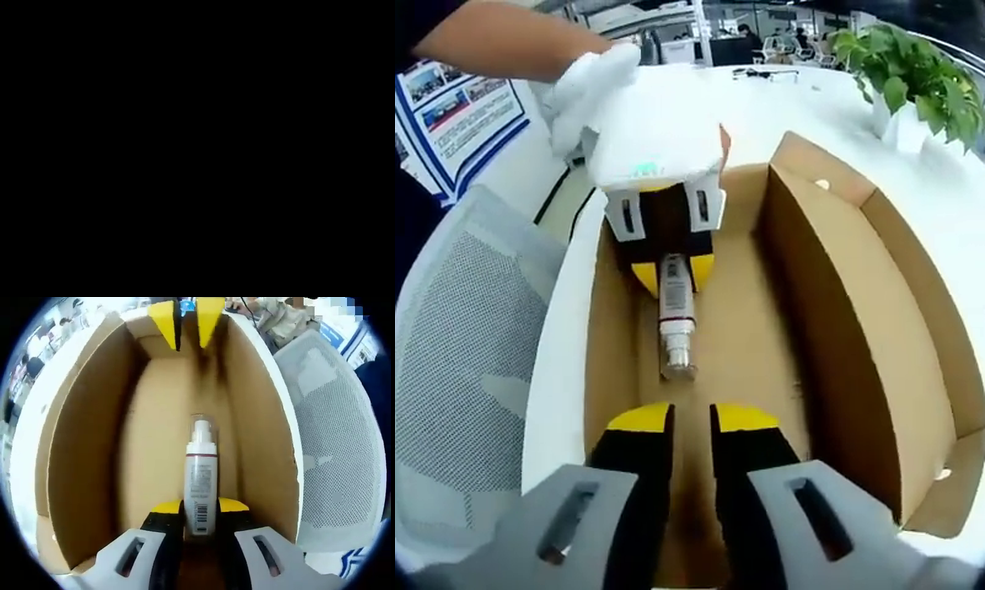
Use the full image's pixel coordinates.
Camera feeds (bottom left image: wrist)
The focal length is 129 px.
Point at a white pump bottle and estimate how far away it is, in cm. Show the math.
Location: (200, 480)
Opposite edges: (185, 476), (218, 477)
Span in pixels = sqrt((218 - 185)^2 + (477 - 476)^2) = 33 px
True span: about 2.8 cm
Distance from the camera = focal length * true span / span in pixels = 129 * 2.8 / 33 = 10.9 cm
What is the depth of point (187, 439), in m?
0.14
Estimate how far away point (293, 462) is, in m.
0.05
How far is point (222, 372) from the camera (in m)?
0.17
